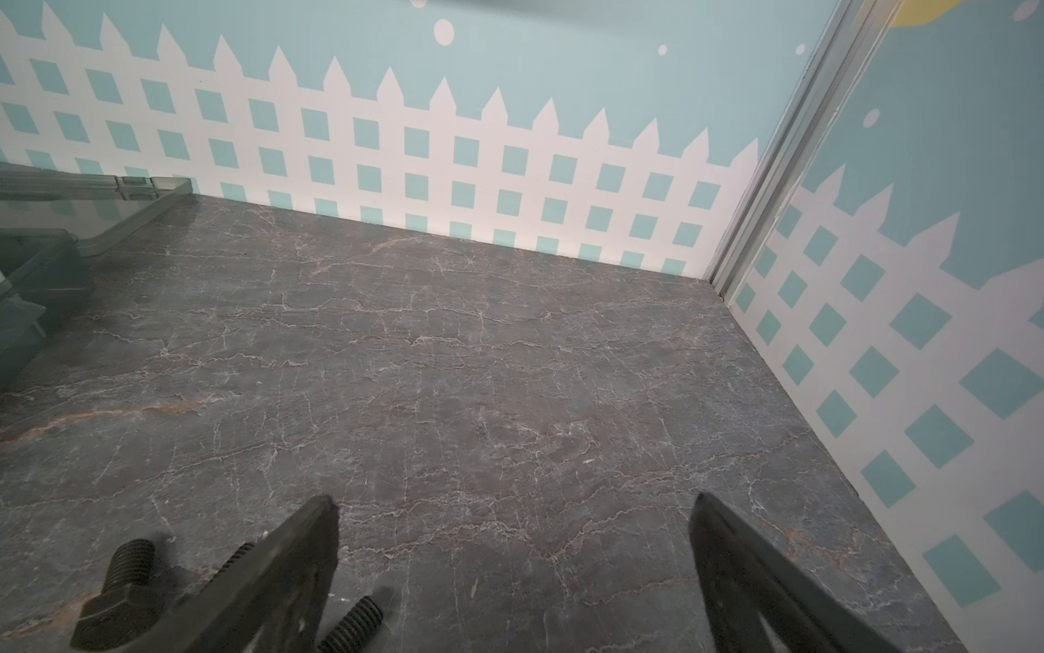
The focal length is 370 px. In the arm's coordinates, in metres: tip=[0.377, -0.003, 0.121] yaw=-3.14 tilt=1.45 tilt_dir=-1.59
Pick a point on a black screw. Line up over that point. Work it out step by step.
Black screw: pixel (121, 583)
Going straight down, the gripper lands: below the picture
Offset right in the picture ≈ -0.147 m
Offset up in the picture ≈ 0.019 m
Picture right, in the arm's axes = (cos(yaw), sin(yaw)) = (cos(-3.14), sin(-3.14)) = (-1.000, -0.002)
Picture up, in the arm's axes = (-sin(yaw), cos(yaw)) = (0.002, -1.000)
Move = offset right × picture right + offset up × picture up = -0.147 × (-1.000, -0.002) + 0.019 × (0.002, -1.000) = (0.147, -0.019) m
Target = tip + move = (0.377, -0.003) + (0.147, -0.019) = (0.524, -0.022) m
Length of the move = √(0.147² + (-0.019)²) = 0.148 m
Lined up before moving (within 0.02 m)? 0.148 ≥ 0.02, so no
